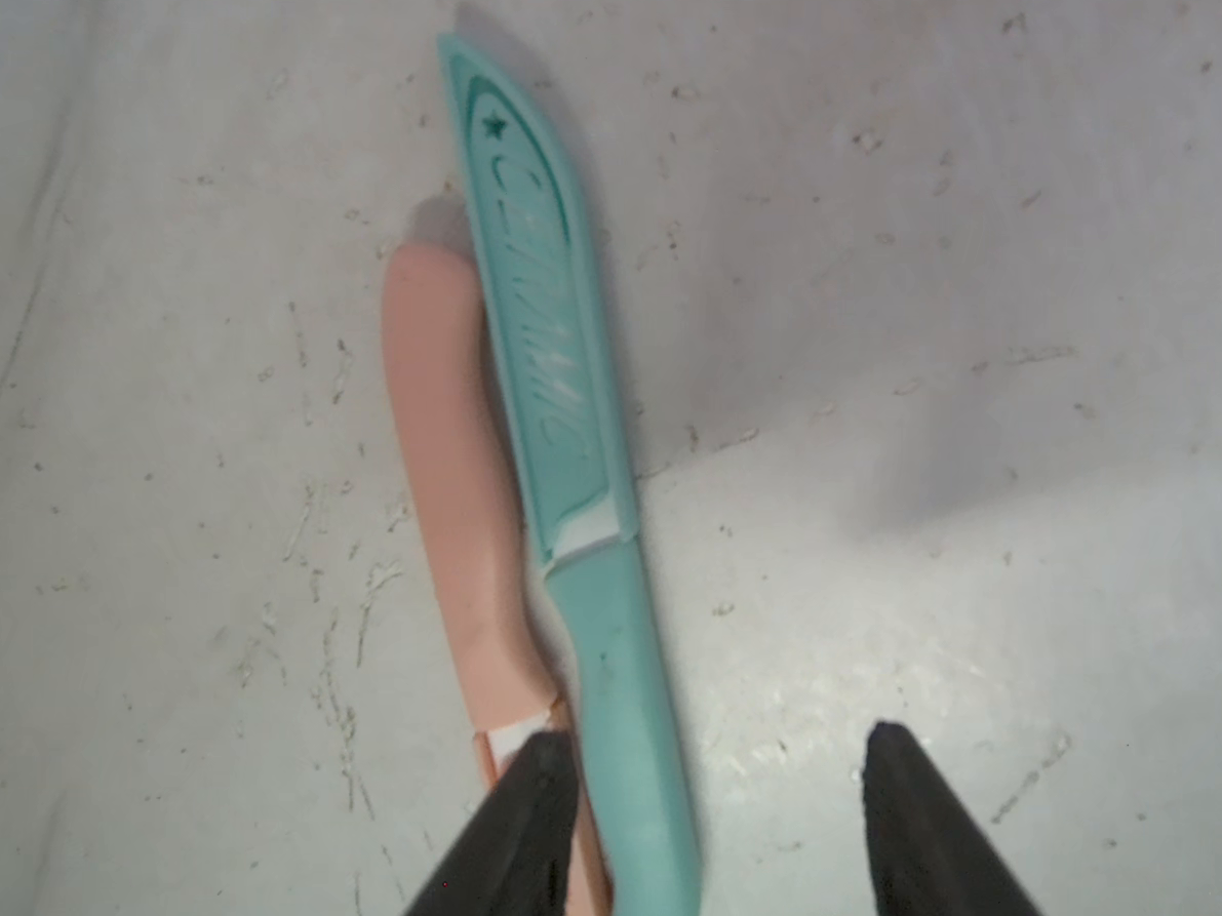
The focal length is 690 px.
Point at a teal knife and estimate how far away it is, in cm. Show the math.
Pixel: (527, 204)
Endpoints: (525, 515), (634, 496)
Size in pixels = sqrt((634 - 525)^2 + (515 - 496)^2) = 111 px
Actual size ≈ 2.0 cm
Distance = focal length * actual size / size in pixels = 690 * 2.0 / 111 = 12.4 cm
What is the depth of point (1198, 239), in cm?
10.4
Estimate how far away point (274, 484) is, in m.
0.142
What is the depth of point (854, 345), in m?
0.116
